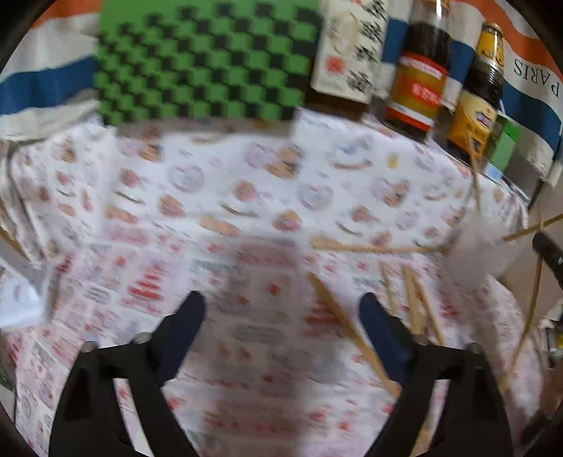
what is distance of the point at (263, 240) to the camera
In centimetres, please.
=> Somewhere near 25.4 cm.
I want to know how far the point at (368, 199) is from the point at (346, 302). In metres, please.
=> The distance is about 0.114 m.
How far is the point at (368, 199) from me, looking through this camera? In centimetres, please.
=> Looks like 22.4 cm.
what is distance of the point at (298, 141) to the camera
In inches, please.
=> Depth: 7.0 in.
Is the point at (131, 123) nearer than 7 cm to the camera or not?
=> no
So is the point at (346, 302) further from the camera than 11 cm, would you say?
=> yes
